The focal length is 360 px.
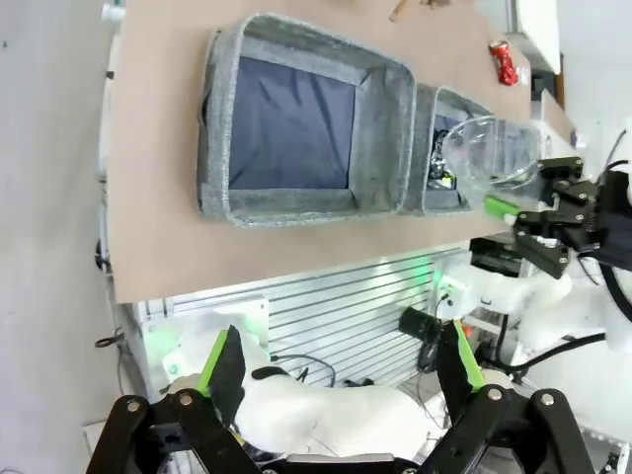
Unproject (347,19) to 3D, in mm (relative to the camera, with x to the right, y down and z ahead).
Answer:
(45, -341, 470)

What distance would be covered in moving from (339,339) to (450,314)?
44.9 cm

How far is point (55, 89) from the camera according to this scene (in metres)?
0.836

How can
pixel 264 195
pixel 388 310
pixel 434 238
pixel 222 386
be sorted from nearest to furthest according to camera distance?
pixel 222 386
pixel 264 195
pixel 434 238
pixel 388 310

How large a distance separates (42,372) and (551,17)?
2.619 m

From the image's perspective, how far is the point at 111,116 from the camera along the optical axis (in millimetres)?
309

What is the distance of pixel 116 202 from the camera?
336mm

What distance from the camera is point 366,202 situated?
54.2 centimetres

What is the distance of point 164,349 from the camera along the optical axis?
0.543m

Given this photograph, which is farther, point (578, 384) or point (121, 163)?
point (578, 384)

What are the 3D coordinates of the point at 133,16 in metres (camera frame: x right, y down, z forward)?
(-0.197, -0.243, 0.292)

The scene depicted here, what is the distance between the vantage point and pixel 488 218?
923 mm

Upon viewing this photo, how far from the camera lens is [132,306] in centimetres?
53.6

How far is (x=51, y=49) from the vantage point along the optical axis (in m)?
0.783

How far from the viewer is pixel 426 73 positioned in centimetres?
61.5

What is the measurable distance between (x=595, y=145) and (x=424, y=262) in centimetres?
330.9

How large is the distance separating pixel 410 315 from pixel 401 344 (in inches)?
4.23

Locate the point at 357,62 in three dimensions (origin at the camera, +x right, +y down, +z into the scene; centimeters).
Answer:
(5.7, -25.6, 46.3)

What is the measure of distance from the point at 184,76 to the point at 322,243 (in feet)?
1.015

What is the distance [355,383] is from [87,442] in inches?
44.24

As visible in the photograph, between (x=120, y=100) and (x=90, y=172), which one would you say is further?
(x=90, y=172)

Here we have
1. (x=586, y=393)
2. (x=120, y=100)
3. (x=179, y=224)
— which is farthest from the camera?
(x=586, y=393)

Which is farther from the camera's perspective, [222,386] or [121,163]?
[121,163]
